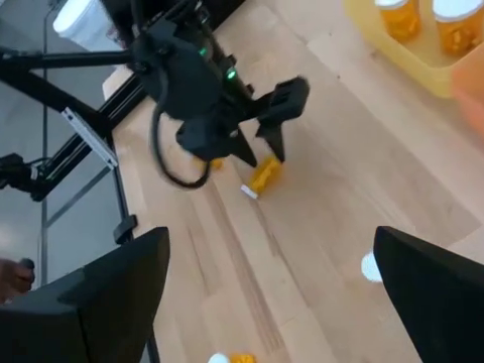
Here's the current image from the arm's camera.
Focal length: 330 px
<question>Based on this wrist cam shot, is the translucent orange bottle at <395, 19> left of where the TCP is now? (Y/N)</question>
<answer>N</answer>
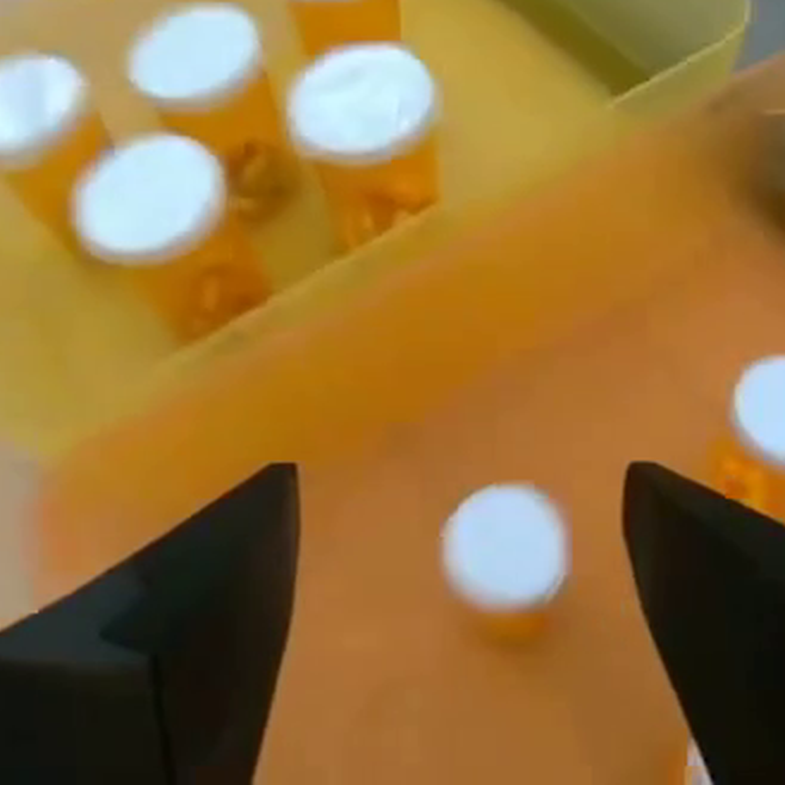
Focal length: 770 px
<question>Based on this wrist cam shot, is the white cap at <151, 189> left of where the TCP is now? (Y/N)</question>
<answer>Y</answer>
